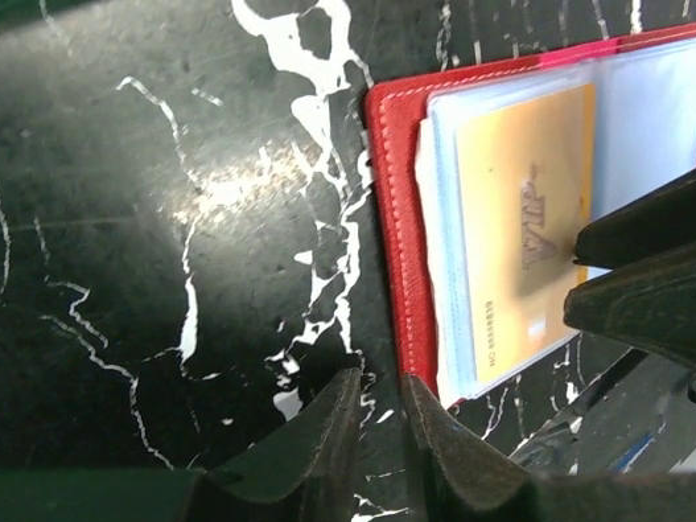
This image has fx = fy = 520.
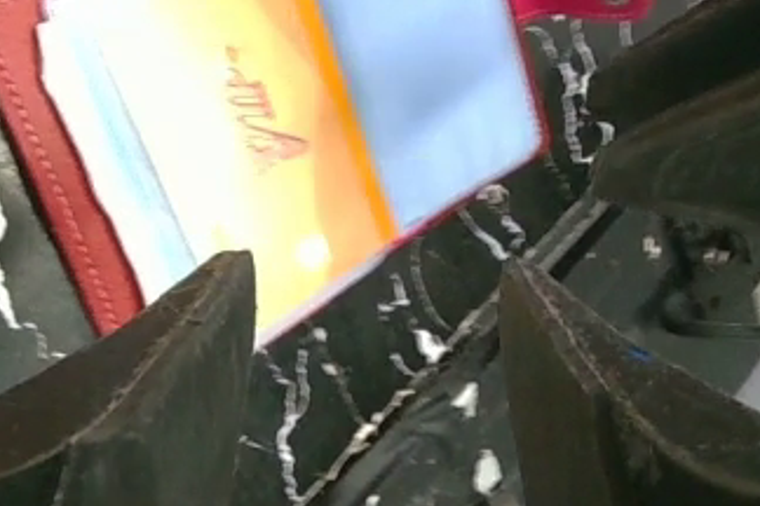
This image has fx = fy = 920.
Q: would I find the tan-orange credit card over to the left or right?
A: Left
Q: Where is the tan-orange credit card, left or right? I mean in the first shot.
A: Right
